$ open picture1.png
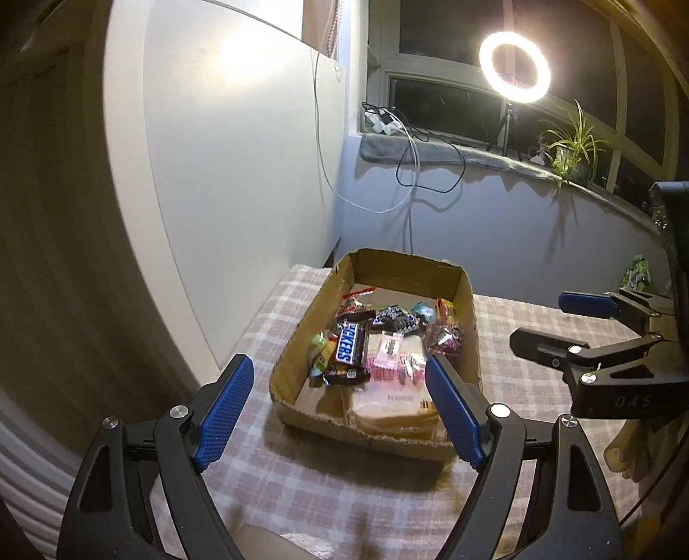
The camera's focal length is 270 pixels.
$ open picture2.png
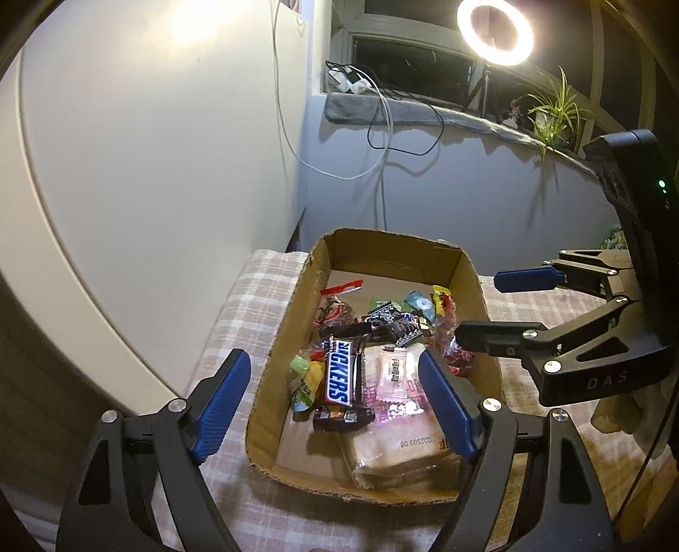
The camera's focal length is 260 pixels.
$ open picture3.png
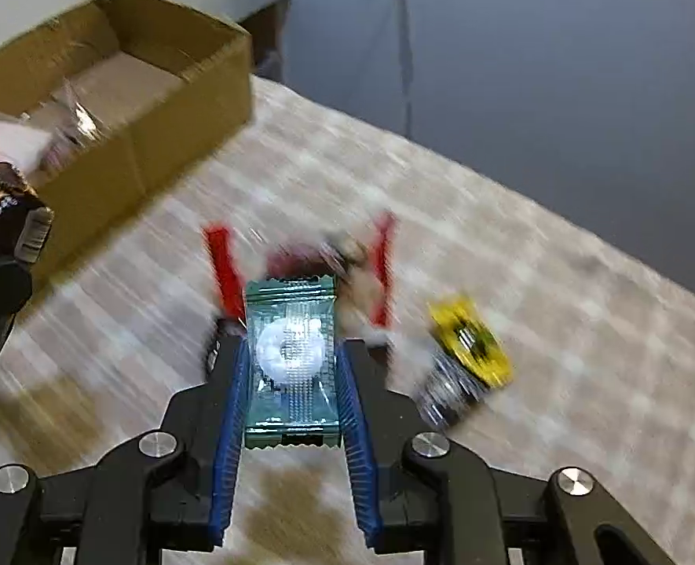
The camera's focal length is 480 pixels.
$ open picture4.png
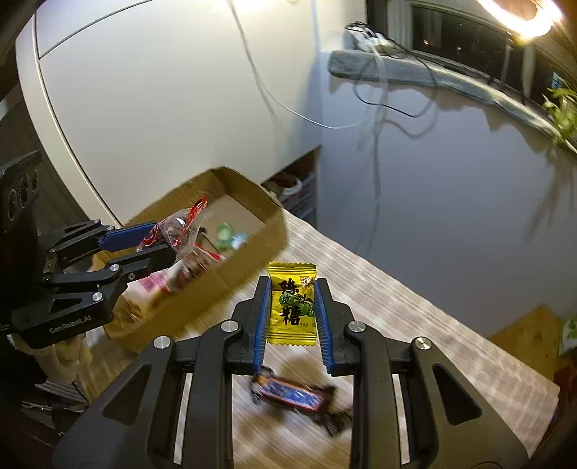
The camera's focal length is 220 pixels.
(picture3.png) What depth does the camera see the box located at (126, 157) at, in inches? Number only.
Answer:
8.9
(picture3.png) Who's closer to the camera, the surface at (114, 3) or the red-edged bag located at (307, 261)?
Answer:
red-edged bag located at (307, 261)
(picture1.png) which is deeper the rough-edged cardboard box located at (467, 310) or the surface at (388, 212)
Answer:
surface at (388, 212)
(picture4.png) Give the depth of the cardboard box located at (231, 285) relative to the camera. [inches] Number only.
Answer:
9.7
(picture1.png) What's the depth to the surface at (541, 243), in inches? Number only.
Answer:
25.8
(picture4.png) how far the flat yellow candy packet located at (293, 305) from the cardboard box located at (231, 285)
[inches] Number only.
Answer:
6.0
